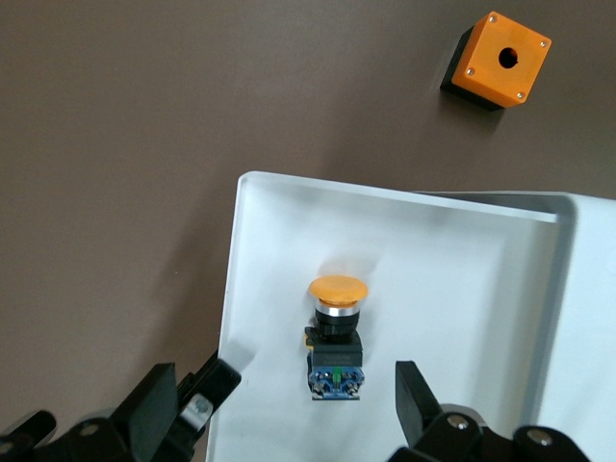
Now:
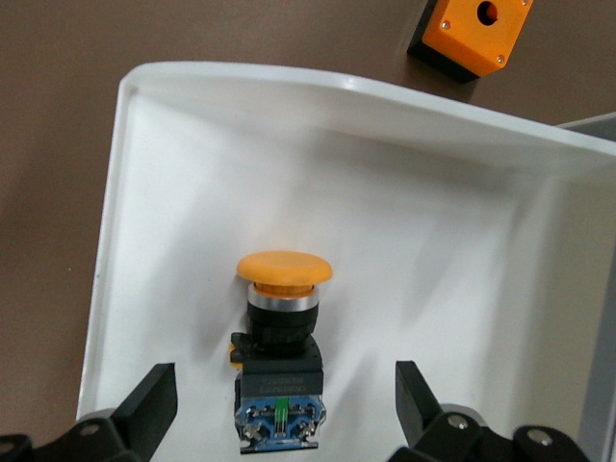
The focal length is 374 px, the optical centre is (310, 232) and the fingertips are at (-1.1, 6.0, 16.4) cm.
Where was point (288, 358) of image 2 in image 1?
[341, 344]
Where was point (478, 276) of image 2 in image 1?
[478, 291]
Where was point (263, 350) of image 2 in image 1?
[325, 339]
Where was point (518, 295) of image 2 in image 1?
[508, 305]
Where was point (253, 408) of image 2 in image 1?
[319, 373]
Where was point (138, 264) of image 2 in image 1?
[247, 284]
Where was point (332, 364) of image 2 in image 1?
[370, 348]
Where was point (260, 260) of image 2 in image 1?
[323, 284]
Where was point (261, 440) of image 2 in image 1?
[324, 392]
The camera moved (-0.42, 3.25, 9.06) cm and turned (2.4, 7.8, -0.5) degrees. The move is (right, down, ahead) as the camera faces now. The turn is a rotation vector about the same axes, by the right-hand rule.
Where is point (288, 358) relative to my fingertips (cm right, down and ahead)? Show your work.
In image 1: (341, 344)
Lens distortion: small
Without the rotation = (341, 344) rotated by (-2.4, -7.8, 0.5) degrees = (289, 361)
Shift in y = 361 - 358 = 3 px, too small to triangulate
Estimated depth ≈ 14.6 cm
Right of the camera = (x - centre x) × depth / focal length = (288 - 310) × 14.6 / 374 = -0.9 cm
Down from the camera = (y - centre y) × depth / focal length = (358 - 232) × 14.6 / 374 = 4.9 cm
From the fingertips = (right, down, depth) - fingertips = (-0.9, 4.9, 14.6) - (-1.1, 6.0, 16.4) = (0.2, -1.1, -1.8) cm
Between the fingers? maybe
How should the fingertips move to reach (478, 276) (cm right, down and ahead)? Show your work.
In image 1: (478, 291)
Lens distortion: small
Without the rotation = (478, 291) rotated by (-2.4, -7.8, 0.5) degrees = (420, 305)
Shift in x = 420 - 478 = -58 px
Pixels from centre = 420 - 310 = 110 px
Depth = (focal length × move right - pixels from centre × move ahead) / shift = (374 × (-0.42) - 110 × 9.06) / (-58) = (-157.08 - 996.6) / (-58) = -1153.68 / (-58) = 19.9 cm
Right of the camera = (x - centre x) × depth / focal length = (478 - 310) × 19.9 / 374 = 8.9 cm
Down from the camera = (y - centre y) × depth / focal length = (276 - 232) × 19.9 / 374 = 2.3 cm
From the fingertips = (right, down, depth) - fingertips = (8.9, 2.3, 19.9) - (-1.1, 6.0, 16.4) = (10.0, -3.7, 3.5) cm
Between the fingers? no
